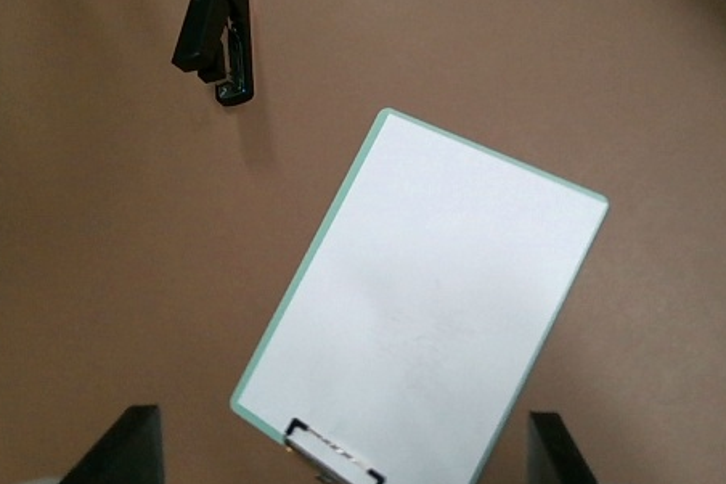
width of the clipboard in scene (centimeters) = 22
